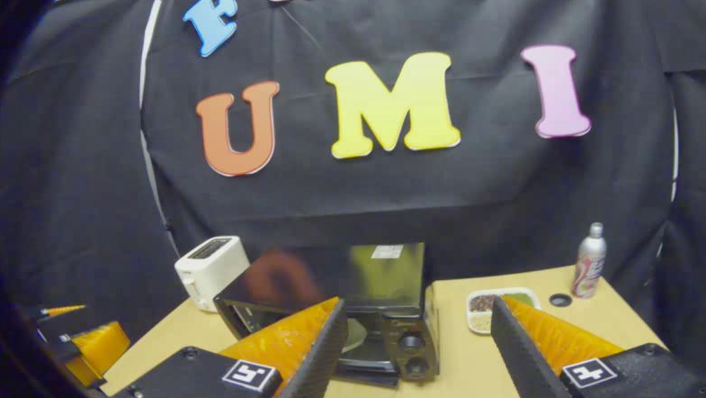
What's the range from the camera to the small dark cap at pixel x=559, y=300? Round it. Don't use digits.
eighteen inches
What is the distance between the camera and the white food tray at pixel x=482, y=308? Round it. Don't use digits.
twenty inches
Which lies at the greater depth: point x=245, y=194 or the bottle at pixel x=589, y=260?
point x=245, y=194
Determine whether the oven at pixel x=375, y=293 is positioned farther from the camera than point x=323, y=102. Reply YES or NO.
NO
